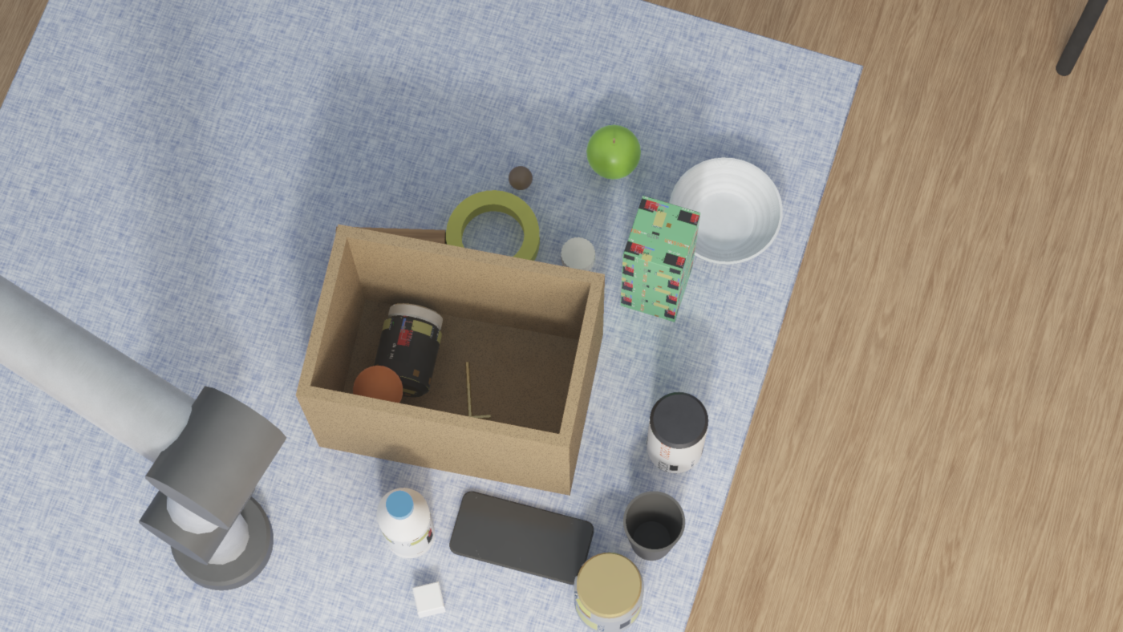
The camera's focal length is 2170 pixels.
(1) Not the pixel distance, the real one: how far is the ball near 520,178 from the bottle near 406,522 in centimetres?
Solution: approx. 47 centimeters
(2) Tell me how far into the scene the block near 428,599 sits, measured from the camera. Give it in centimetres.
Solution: approx. 245 centimeters
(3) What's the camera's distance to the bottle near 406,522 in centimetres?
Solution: approx. 238 centimeters
